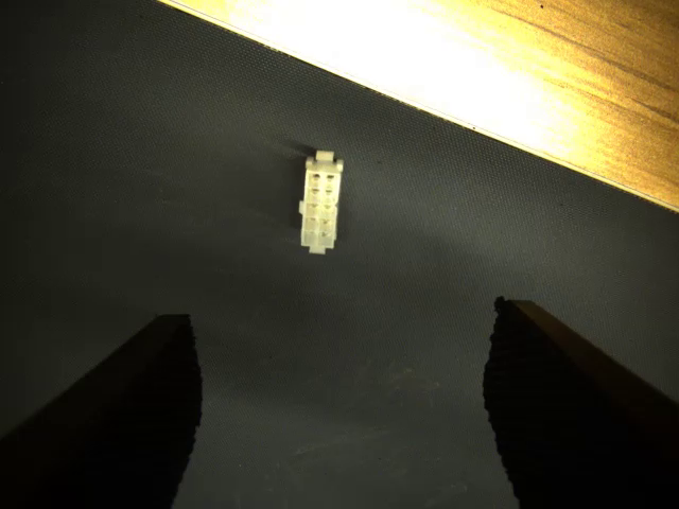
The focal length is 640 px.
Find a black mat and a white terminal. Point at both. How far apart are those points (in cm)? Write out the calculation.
Black mat: at (127, 159), depth: about 18.2 cm
White terminal: at (321, 202), depth: about 18.0 cm
Gap across the image: about 5.6 cm
Depth gap = 18.2 - 18.0 = 0.2 cm
Total distance = sqrt(gap across the image^2 + depth gap^2) = sqrt(5.6^2 + 0.2^2) = 5.6 cm
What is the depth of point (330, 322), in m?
0.194
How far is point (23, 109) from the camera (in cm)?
17.6
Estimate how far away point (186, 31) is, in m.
0.175
